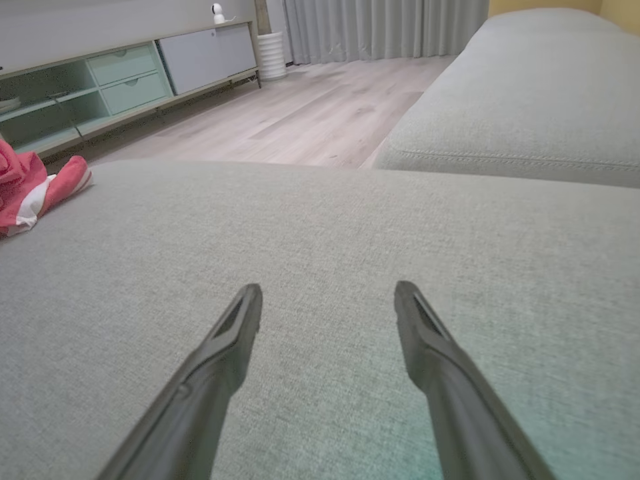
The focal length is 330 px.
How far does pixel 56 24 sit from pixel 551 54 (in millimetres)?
2367

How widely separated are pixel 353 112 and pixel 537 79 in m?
1.44

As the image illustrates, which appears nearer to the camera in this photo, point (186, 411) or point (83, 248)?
point (186, 411)

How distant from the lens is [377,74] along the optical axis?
2767 millimetres

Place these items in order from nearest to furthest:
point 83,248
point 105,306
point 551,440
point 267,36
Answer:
1. point 551,440
2. point 105,306
3. point 83,248
4. point 267,36

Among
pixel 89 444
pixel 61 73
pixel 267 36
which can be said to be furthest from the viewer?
pixel 267 36

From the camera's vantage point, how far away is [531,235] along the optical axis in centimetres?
19.8

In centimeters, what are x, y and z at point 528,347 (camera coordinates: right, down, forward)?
(8.8, 4.5, 13.3)

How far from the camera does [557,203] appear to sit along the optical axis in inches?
9.25

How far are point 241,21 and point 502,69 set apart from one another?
2.49 metres

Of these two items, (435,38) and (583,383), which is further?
(435,38)

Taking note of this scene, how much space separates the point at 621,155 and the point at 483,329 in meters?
0.38

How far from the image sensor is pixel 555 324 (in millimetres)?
140

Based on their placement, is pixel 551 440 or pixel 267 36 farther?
pixel 267 36

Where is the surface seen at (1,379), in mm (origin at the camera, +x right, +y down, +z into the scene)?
(-172, 75, 166)

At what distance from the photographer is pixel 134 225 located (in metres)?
0.28

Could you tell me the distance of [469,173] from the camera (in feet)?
1.45

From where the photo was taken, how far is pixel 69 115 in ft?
5.72

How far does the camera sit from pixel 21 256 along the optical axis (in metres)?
0.27

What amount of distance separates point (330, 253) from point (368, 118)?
5.639ft

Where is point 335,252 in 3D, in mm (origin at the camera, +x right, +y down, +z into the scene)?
(10, 8, 205)

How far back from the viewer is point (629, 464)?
0.09m

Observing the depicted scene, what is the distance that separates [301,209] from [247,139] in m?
1.62
